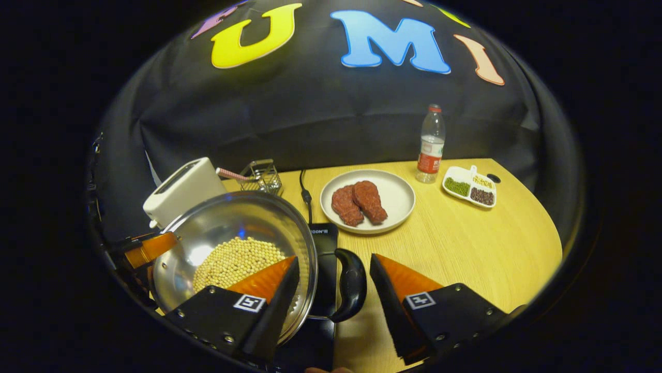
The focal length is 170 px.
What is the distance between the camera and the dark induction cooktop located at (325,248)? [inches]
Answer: 8in
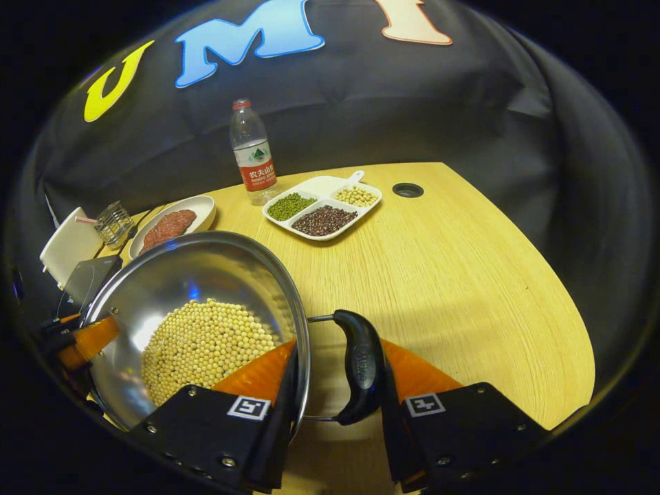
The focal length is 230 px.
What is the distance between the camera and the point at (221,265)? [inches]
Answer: 8in
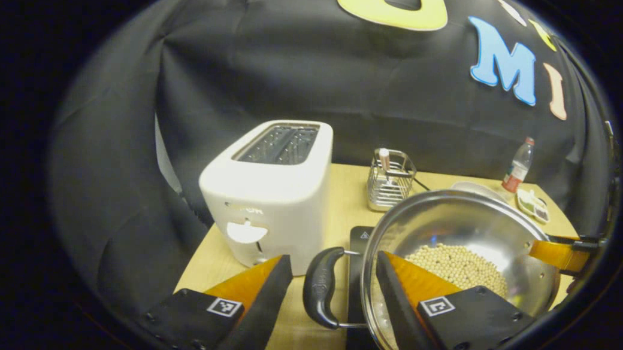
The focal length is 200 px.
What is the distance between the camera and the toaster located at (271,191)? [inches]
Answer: 6in
